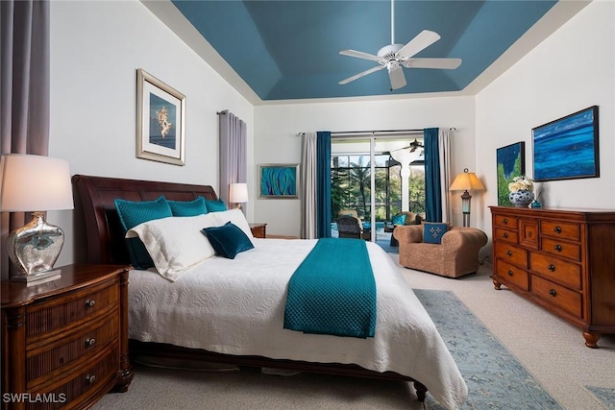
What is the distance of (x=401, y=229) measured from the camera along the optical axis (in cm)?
432

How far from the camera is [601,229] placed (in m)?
2.07

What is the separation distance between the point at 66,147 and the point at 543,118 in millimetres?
4655

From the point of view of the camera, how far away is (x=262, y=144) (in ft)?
17.4

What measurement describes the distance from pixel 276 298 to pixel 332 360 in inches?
18.4

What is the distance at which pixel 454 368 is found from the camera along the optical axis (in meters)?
1.39

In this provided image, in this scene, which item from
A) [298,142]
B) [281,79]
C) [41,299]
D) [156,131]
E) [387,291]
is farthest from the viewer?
[298,142]

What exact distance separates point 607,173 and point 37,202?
13.3 ft

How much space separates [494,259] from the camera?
3.42 metres

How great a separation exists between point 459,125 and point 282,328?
4826 mm

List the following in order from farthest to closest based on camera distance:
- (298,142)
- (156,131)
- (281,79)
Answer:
(298,142) → (281,79) → (156,131)

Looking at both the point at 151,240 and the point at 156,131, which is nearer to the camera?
the point at 151,240

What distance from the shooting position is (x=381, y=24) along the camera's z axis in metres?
3.14

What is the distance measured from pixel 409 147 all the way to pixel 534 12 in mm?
2581

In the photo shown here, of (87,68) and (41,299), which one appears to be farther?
(87,68)

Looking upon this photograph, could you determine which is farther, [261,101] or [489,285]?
[261,101]

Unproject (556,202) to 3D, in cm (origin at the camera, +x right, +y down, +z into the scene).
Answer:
(276, -3, 299)

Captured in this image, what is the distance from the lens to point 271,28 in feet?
10.5

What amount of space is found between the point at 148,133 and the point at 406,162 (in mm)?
4354

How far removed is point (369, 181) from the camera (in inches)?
209

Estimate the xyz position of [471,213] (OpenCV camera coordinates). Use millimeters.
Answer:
(2902, 153, 4789)

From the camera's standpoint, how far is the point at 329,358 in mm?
1532

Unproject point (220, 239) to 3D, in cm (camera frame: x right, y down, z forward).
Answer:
(-71, 28, 221)
